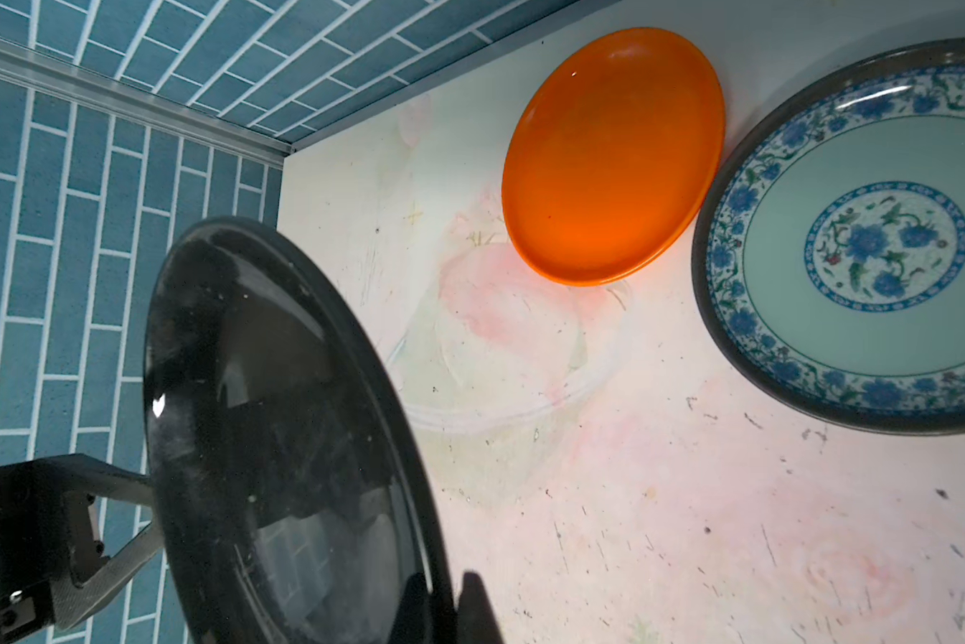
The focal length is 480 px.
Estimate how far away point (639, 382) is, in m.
0.29
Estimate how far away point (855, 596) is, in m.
0.21
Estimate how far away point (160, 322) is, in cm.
15.9
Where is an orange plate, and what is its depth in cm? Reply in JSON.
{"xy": [615, 147], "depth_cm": 31.1}
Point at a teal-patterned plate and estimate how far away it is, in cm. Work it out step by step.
Location: (907, 225)
Opposite edges: (904, 49), (904, 432)
Apparent span = 432 − 49 = 383 px
Actual span ≈ 15.0 cm
Distance from the camera = focal length × actual span ÷ apparent span = 480 × 15.0 ÷ 383 = 18.8 cm
